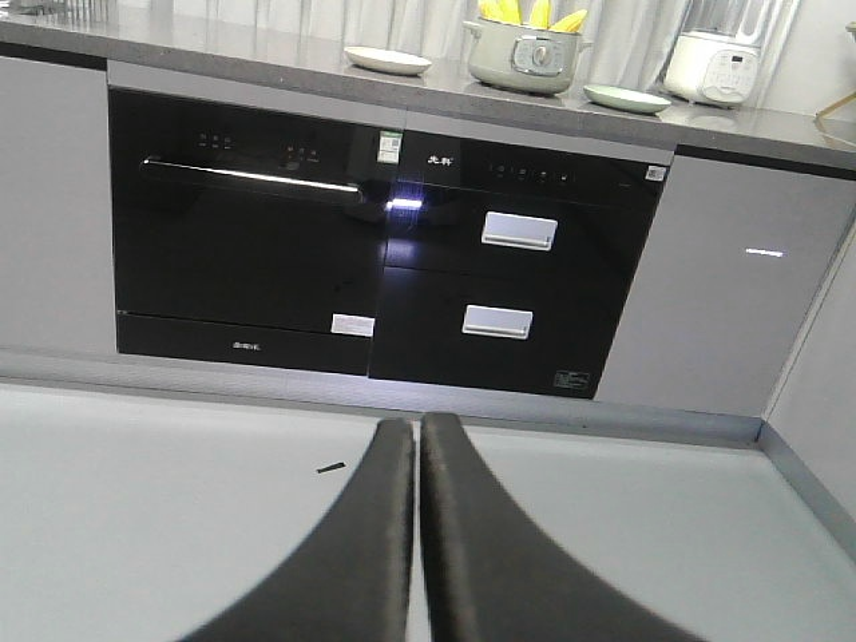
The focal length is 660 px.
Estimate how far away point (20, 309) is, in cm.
148.0
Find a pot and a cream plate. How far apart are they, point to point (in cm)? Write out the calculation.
Pot: pixel (515, 56), depth ≈ 140.3 cm
Cream plate: pixel (384, 60), depth ≈ 138.7 cm
Offset in the image plane ≈ 27.5 cm
Depth offset = 140.3 - 138.7 = 1.6 cm
Straight-line distance = √(offset in the image plane² + depth offset²) = √(27.5² + 1.6²) = 27.5 cm
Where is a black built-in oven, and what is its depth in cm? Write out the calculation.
Position in the image: (284, 240)
Opposite edges: (114, 220), (626, 291)
Apparent size = √((626 - 114)² + (291 - 220)²) = 517 px
True size ≈ 115.2 cm
Depth = focal length · true size / apparent size = 660 · 115.2 / 517 = 147.1 cm
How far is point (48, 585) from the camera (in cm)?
108.8
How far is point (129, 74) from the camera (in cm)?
127.7
